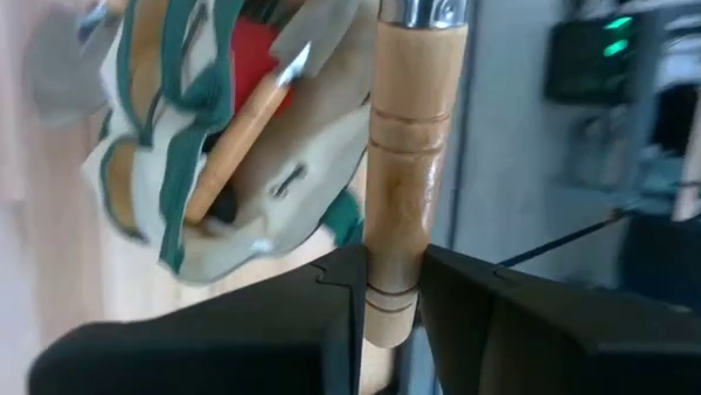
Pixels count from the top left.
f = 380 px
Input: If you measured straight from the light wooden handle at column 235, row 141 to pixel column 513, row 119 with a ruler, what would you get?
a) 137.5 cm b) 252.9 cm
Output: b
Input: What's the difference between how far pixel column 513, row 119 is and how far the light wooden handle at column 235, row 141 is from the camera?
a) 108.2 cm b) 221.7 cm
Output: b
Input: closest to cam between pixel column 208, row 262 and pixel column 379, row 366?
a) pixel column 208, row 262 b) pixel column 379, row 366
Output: a
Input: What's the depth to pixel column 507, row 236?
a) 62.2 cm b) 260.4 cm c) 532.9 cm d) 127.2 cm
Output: b
